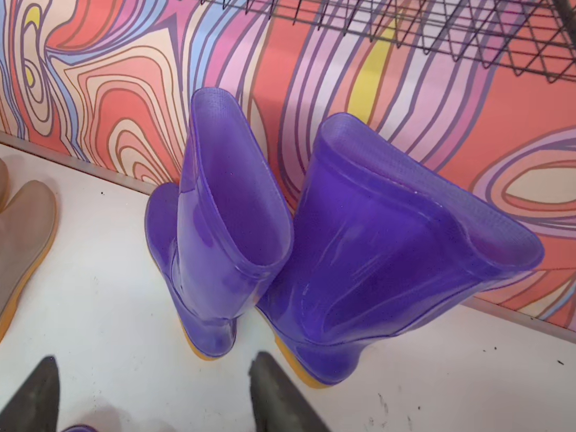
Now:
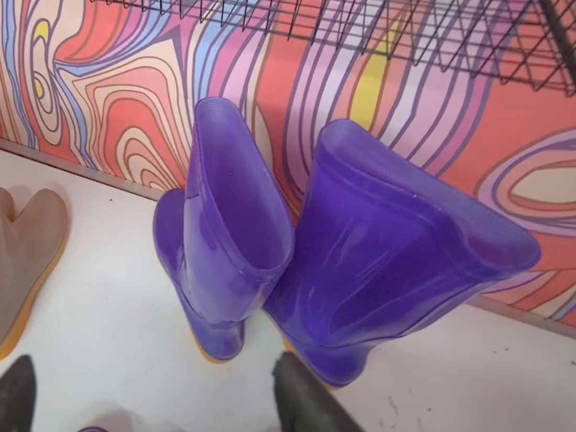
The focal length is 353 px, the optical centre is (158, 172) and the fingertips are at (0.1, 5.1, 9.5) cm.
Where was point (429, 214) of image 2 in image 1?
[429, 211]
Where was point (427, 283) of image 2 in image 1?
[427, 281]
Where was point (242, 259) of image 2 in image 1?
[239, 255]
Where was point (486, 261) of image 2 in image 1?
[489, 260]
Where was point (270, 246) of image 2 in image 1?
[267, 242]
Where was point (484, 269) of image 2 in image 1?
[486, 268]
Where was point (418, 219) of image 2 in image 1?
[418, 216]
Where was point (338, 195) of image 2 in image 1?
[337, 190]
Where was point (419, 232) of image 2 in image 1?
[419, 229]
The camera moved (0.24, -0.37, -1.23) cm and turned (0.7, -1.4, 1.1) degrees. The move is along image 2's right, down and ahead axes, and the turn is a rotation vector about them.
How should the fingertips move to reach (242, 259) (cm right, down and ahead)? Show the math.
In image 1: (239, 255)
Lens distortion: small
Without the rotation = (239, 255) rotated by (-0.7, 1.4, -1.1) degrees = (250, 258)
Shift in x = 250 − 242 = 8 px, too small to triangulate
Depth ≈ 22.4 cm
Right of the camera ≈ 5.3 cm
Down from the camera ≈ 5.2 cm
Offset = (right, down, depth) − fingertips = (5.3, 5.2, 22.4) − (0.1, 5.1, 9.5) = (5.2, 0.1, 12.9) cm
If I closed now, would that point be between the fingertips? no
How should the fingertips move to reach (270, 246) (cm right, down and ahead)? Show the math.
In image 1: (267, 242)
Lens distortion: small
Without the rotation = (267, 242) rotated by (-0.7, 1.4, -1.1) degrees = (278, 245)
Shift in x = 278 − 270 = 8 px, too small to triangulate
Depth ≈ 23.5 cm
Right of the camera ≈ 7.5 cm
Down from the camera ≈ 4.6 cm
Offset = (right, down, depth) − fingertips = (7.5, 4.6, 23.5) − (0.1, 5.1, 9.5) = (7.4, -0.5, 14.0) cm
If I closed now, would that point be between the fingertips? no
